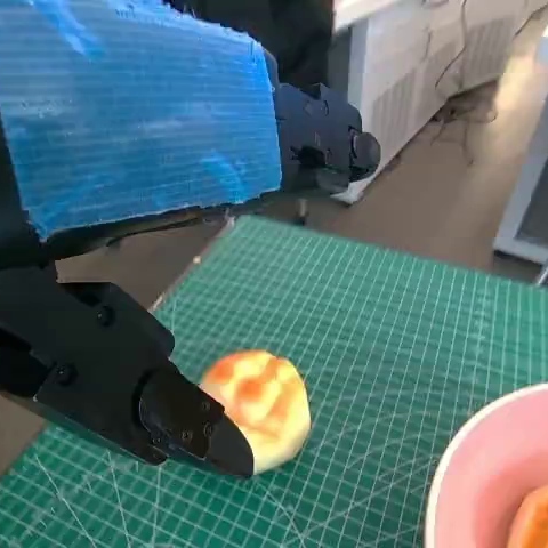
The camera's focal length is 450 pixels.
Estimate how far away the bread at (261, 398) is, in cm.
28.1
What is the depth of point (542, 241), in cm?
125.5
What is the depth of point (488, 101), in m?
2.45
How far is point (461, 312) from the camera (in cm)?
38.9
